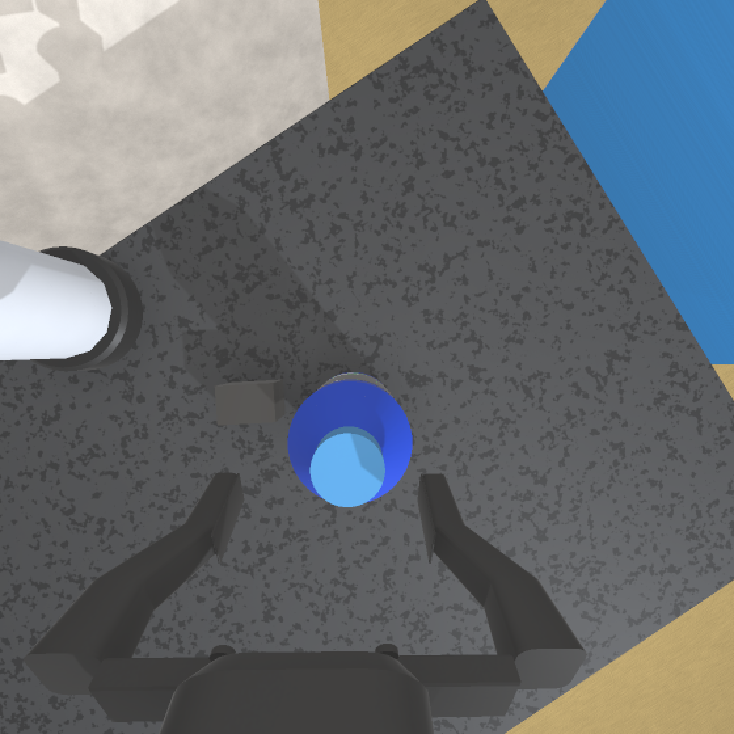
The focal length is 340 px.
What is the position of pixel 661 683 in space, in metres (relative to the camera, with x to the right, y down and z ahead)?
(0.900, 0.968, 1.051)

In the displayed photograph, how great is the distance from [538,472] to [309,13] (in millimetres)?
711

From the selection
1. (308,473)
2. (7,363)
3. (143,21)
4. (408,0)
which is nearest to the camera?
(308,473)

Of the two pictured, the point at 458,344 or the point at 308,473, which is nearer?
the point at 308,473

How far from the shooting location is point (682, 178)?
17.76 inches

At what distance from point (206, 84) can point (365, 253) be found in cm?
49.6

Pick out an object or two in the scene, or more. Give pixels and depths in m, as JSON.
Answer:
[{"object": "bottle", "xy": [349, 450], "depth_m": 0.137}]

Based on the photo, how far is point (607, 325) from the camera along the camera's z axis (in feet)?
0.906

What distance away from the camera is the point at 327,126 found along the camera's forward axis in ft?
0.869

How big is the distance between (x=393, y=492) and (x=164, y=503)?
0.599 feet

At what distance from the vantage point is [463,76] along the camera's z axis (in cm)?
26.6

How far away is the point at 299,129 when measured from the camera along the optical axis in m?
0.265

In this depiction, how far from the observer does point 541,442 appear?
0.913 feet

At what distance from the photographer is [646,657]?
1.047 m

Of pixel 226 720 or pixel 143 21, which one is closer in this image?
pixel 226 720

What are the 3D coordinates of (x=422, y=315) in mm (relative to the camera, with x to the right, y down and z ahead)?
(44, -41, 272)

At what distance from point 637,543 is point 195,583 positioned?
36.2 cm

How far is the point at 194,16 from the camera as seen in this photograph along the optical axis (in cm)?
43.8
